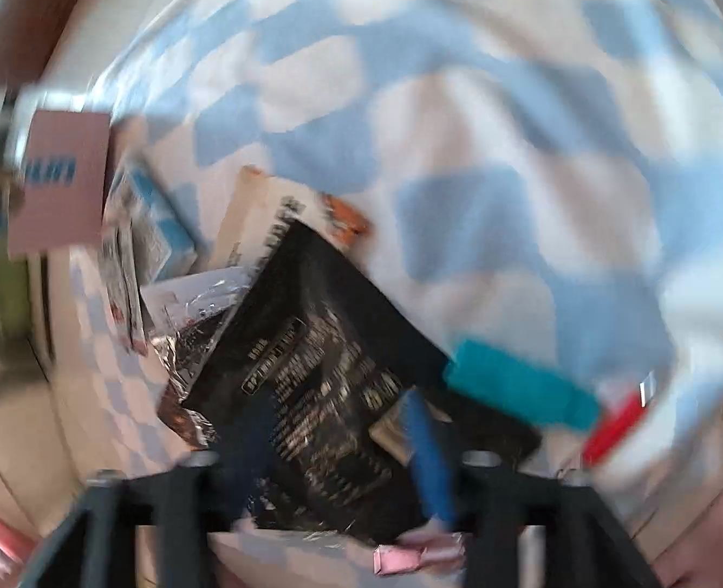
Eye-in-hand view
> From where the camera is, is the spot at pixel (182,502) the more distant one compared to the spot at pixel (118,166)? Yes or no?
No
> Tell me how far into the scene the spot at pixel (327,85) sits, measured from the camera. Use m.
~0.150 meters
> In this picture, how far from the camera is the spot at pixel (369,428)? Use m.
~0.145 meters
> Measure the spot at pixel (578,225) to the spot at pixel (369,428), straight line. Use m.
~0.128 meters
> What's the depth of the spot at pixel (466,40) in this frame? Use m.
~0.119 meters
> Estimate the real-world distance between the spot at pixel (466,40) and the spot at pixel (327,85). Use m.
~0.075 meters
